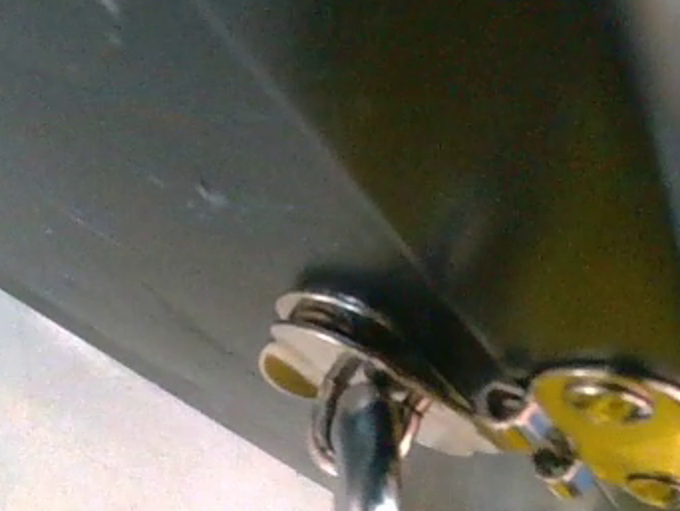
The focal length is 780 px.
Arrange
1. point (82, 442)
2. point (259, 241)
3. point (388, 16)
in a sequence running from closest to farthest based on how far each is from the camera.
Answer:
point (388, 16), point (259, 241), point (82, 442)

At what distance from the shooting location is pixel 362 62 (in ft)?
0.126

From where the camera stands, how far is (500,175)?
4.2 centimetres

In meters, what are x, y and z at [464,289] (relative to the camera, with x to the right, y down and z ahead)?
(0.008, 0.002, 0.053)

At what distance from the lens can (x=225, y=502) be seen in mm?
131

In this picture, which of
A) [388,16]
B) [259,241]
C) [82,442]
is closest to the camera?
[388,16]

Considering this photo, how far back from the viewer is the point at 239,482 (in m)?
0.133

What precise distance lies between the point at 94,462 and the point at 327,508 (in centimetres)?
5.9

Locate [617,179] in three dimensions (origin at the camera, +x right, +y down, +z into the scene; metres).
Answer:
(0.014, -0.004, 0.040)

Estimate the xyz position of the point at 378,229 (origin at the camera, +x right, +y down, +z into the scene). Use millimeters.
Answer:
(2, -2, 51)

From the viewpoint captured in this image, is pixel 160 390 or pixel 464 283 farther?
pixel 160 390

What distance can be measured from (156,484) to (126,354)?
0.027m

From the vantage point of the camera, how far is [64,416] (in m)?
0.105

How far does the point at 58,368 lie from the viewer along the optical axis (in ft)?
0.342

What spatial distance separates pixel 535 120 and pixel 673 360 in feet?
0.075

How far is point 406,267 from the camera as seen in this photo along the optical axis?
0.053 metres

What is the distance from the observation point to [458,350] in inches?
2.42

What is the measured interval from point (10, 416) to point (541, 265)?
78 millimetres

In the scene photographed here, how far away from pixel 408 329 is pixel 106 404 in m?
0.064

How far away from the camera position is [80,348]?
10.6cm

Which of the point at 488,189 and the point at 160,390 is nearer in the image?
the point at 488,189

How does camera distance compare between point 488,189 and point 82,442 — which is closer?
point 488,189
